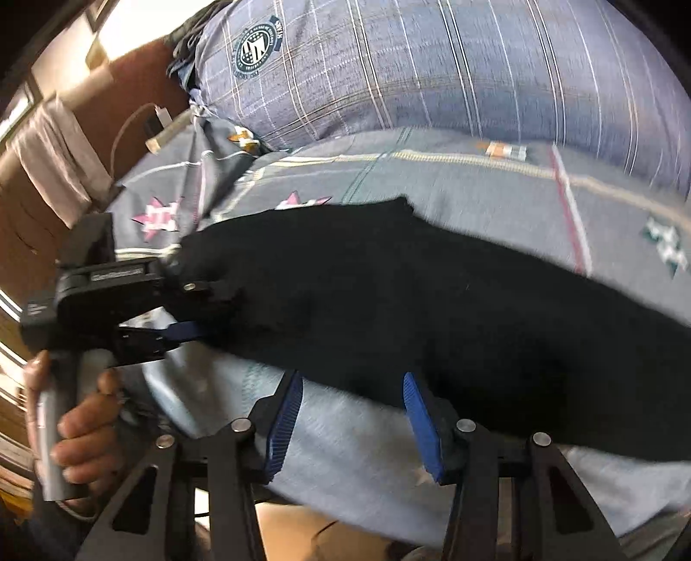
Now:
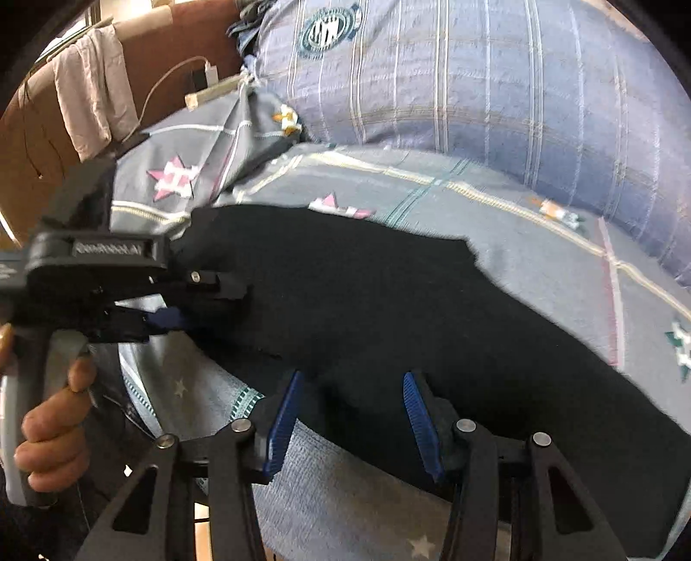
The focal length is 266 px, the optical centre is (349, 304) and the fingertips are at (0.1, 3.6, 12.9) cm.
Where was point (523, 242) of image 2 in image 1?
[470, 185]
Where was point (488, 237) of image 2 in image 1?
[434, 189]
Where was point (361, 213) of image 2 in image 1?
[320, 201]
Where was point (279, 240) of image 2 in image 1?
[255, 242]
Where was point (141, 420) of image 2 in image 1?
[173, 423]
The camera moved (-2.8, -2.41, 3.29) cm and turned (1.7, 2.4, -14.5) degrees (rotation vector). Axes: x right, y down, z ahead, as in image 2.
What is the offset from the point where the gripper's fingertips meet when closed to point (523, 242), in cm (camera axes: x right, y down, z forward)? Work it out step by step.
Match in image 1: (470, 185)
Lens distortion: too large to triangulate
Depth by eye ≈ 21.3 cm
Right of the camera ≈ 16.8 cm
Down from the camera ≈ -6.0 cm
From the fingertips = (right, down, depth) - fingertips = (16.8, -6.0, 21.3) - (0.1, 3.6, 12.9) = (16.7, -9.6, 8.4) cm
Would closing now pinch that exact spot? no
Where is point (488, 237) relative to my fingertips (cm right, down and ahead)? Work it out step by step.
Match in image 1: (434, 189)
Lens distortion: too large to triangulate
Depth by eye ≈ 22.1 cm
Right of the camera ≈ 13.0 cm
Down from the camera ≈ -6.3 cm
From the fingertips = (right, down, depth) - fingertips = (13.0, -6.3, 22.1) - (0.1, 3.6, 12.9) = (12.9, -9.9, 9.2) cm
Would closing now pinch that exact spot? no
